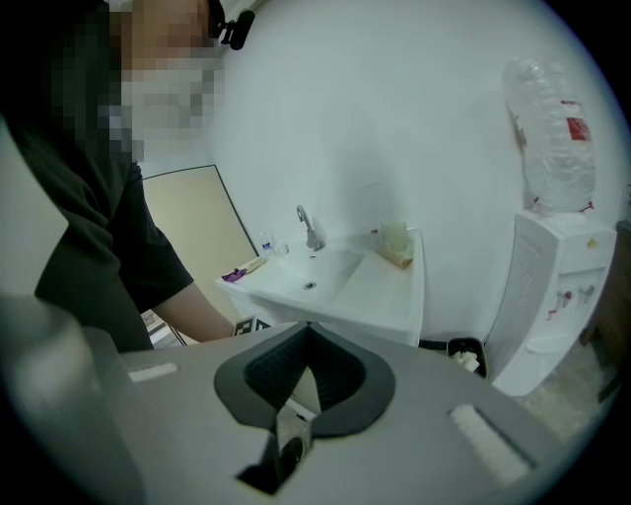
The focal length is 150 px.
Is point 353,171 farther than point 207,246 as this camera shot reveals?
No

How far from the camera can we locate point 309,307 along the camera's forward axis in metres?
0.35

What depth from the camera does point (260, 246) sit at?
131.8 cm

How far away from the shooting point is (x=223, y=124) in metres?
0.97

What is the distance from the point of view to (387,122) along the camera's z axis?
0.45 meters

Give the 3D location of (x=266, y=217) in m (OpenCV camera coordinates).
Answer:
(-0.367, -0.245, 1.101)

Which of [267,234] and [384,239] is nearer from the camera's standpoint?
[384,239]

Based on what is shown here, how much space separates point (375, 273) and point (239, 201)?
4.271 feet

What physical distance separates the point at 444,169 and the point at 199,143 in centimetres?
225.7

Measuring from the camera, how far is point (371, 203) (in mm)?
635

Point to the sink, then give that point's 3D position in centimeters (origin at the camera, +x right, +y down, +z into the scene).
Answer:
[346, 287], at (9.6, 11.4, 43.2)

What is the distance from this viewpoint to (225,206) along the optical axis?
4.237 feet

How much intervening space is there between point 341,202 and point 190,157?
6.297 feet

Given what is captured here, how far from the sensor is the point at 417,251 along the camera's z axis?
42.6 centimetres

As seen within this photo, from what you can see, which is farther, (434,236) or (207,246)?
(207,246)

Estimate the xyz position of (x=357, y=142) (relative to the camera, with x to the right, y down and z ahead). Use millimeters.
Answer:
(186, -463, 552)

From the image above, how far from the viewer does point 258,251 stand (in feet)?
4.54

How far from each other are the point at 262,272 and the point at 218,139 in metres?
1.36
